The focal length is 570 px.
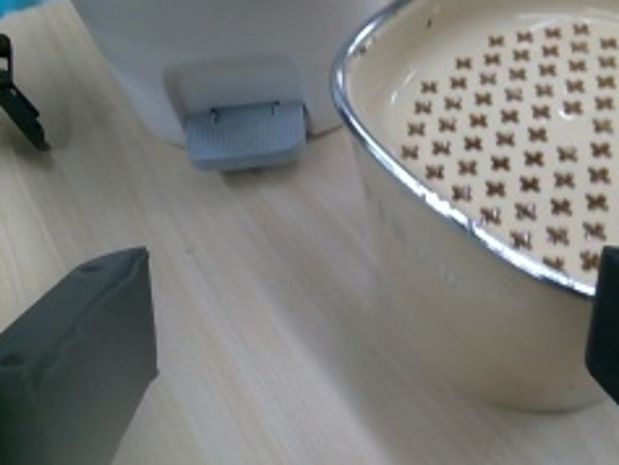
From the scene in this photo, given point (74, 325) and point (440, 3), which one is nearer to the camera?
point (74, 325)

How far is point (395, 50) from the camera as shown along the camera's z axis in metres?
0.211

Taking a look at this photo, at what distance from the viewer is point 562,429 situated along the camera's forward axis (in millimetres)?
237

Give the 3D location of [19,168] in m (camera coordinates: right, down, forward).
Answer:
(-0.189, -0.042, 0.374)

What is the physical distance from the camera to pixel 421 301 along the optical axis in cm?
21.6

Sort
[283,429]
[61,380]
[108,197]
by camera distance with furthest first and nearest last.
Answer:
[108,197], [283,429], [61,380]

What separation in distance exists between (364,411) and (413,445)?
2.6cm

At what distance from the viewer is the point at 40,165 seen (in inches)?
14.66

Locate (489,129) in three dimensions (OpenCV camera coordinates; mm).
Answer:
(64, -37, 201)

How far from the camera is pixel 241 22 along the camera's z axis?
272 mm

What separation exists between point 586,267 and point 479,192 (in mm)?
41

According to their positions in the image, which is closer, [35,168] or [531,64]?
[531,64]

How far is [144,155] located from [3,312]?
0.123 meters

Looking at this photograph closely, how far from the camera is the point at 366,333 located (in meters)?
0.275

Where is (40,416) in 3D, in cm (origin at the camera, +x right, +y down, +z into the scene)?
(-3.0, 2.1, 6.4)

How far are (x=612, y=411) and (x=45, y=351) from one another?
24.3 centimetres

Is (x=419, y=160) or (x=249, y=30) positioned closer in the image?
(x=419, y=160)

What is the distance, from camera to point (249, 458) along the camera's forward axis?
0.817 ft

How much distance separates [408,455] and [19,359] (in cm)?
20.8

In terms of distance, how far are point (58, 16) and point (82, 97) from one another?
11.0 centimetres

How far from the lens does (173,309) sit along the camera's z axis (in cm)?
29.7

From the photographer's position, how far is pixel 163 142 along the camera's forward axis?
14.53 inches

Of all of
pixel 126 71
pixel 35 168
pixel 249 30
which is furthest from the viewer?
pixel 35 168
